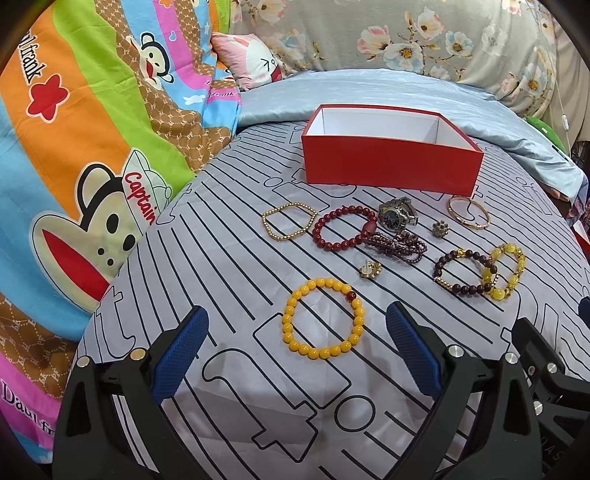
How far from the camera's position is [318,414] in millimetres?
112

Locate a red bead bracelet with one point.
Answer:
(344, 232)

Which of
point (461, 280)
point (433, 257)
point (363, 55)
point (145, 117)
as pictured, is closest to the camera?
point (461, 280)

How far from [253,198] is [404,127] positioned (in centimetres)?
30.7

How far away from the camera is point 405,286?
0.555ft

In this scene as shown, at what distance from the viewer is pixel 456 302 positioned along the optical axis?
14.9 centimetres

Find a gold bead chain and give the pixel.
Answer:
(290, 221)

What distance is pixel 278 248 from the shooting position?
21.9 centimetres

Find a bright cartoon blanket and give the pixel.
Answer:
(92, 147)

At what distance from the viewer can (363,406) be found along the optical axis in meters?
0.110

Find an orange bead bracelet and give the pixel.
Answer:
(322,319)

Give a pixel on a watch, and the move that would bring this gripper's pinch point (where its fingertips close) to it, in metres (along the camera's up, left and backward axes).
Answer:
(396, 218), offset (0.056, -0.100, -0.075)

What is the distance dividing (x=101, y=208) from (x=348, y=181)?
31.6 centimetres

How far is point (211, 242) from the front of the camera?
9.28 inches

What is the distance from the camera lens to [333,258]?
0.202m

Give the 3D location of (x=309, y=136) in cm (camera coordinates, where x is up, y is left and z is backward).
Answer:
(11.8, -1.6, -24.0)

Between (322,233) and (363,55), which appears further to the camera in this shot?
(363,55)

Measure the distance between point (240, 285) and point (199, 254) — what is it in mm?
67

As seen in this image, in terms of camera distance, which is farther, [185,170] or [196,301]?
[185,170]

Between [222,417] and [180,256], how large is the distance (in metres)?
0.171

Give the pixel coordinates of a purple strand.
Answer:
(398, 247)

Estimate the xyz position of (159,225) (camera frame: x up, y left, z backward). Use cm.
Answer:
(2.0, 18.8, -27.4)

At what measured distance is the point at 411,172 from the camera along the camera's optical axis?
23.8 centimetres
